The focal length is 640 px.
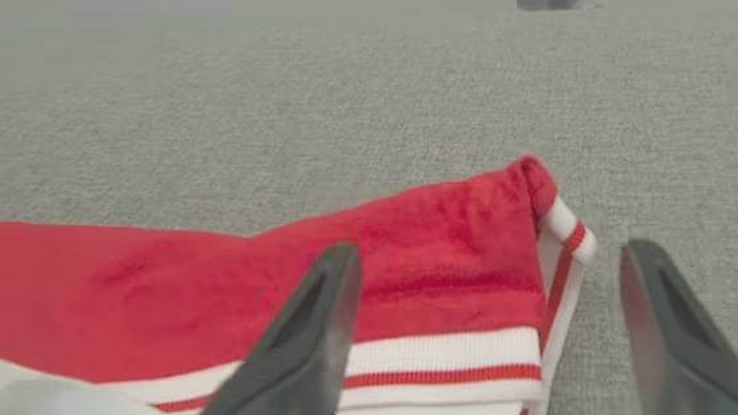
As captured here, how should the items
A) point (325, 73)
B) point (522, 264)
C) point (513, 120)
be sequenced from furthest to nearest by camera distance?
1. point (325, 73)
2. point (513, 120)
3. point (522, 264)

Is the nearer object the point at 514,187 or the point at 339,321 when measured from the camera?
the point at 339,321

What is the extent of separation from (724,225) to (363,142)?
14.1cm

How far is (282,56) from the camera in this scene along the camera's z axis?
1.153 feet

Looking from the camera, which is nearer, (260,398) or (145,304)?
(260,398)

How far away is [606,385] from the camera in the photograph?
0.156 meters

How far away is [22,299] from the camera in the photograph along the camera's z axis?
8.34 inches

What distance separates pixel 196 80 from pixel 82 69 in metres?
0.087

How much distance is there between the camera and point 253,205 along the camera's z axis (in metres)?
0.246

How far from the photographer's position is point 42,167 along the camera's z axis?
0.306 metres

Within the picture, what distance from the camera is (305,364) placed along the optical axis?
3.36 inches

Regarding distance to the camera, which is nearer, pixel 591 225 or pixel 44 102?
pixel 591 225

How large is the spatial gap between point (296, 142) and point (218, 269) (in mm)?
96

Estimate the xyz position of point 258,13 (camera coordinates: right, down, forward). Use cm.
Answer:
(-11.8, -20.9, 70.9)

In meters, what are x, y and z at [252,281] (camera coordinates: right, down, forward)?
(-0.031, 0.020, 0.187)

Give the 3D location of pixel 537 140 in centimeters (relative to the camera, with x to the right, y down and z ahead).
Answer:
(6.5, -2.5, 24.1)

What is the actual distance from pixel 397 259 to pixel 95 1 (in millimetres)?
706

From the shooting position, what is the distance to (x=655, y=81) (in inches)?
10.26

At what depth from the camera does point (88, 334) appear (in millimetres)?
195

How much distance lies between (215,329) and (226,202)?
0.256 feet

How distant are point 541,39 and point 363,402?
22.6cm

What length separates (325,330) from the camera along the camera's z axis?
9.1 cm

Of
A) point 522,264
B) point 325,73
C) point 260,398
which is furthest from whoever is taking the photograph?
point 325,73
